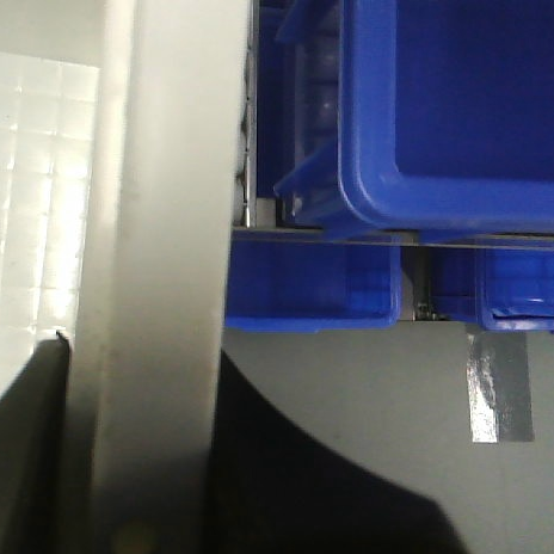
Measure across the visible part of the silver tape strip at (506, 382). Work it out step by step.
Actual span ~ 12.2 cm
Endpoints: (468, 386), (529, 381)
Span in the image = sqrt((529 - 468)**2 + (386 - 381)**2) = 61 px
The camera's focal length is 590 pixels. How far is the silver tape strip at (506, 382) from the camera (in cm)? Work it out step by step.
Distance from the camera = focal length * actual span / span in the image = 590 * 12.2 / 61 = 118.0 cm
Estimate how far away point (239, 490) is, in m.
0.070
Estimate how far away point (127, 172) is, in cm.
8.1
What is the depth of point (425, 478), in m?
1.142
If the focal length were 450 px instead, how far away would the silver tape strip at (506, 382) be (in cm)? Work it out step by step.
Distance from the camera = focal length * actual span / span in the image = 450 * 12.2 / 61 = 90.0 cm
